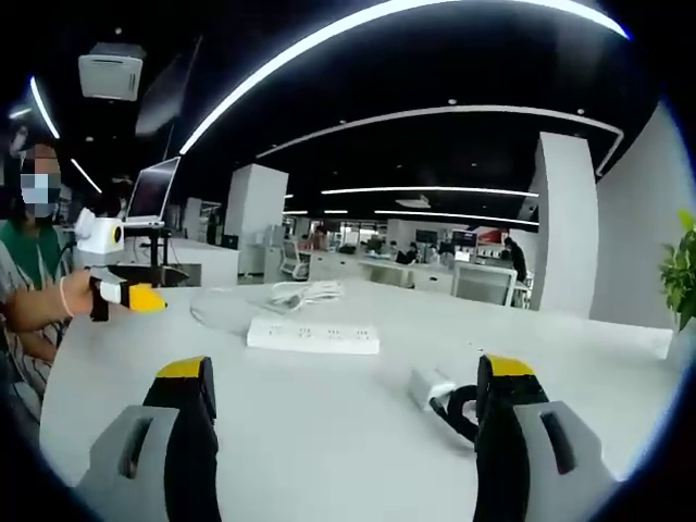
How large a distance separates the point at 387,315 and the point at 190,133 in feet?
14.382

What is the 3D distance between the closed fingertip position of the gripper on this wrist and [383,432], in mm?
115

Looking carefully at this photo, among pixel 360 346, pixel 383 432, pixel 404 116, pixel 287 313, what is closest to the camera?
pixel 383 432

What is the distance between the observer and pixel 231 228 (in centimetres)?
450.6

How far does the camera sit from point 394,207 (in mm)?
4984

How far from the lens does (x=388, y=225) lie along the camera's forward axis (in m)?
4.950

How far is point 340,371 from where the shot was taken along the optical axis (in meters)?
0.282

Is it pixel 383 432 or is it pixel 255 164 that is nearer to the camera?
pixel 383 432

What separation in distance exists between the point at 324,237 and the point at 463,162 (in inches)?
114.02

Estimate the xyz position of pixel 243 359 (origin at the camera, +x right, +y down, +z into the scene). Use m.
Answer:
(-0.140, 0.133, 0.269)

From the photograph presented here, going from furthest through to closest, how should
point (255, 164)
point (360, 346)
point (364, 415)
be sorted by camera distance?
point (255, 164)
point (360, 346)
point (364, 415)

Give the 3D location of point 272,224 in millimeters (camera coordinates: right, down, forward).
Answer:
(-1588, -785, 4721)

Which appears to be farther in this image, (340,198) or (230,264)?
(340,198)

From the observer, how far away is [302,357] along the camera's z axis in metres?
0.309

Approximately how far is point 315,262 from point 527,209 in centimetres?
467.6

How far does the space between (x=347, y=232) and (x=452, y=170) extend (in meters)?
2.540

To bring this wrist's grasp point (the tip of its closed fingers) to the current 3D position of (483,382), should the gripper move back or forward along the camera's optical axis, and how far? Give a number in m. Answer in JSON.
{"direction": "back", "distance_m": 0.044}

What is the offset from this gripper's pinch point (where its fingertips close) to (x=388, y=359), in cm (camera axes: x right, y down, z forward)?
(5.4, 9.6, 20.1)

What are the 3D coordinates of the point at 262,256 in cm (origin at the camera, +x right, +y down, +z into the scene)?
(-173.3, -10.5, 454.2)

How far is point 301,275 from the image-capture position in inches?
133.38

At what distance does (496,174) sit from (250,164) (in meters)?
4.862

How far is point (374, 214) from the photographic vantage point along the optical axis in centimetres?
498.3

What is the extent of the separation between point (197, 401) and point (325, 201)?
5192 millimetres

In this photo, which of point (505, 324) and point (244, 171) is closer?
point (505, 324)

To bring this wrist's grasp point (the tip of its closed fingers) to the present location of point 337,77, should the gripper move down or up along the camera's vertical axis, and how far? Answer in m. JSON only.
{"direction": "up", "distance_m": 2.050}

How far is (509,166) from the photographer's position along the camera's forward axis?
2784 millimetres

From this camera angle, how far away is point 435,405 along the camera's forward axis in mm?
185
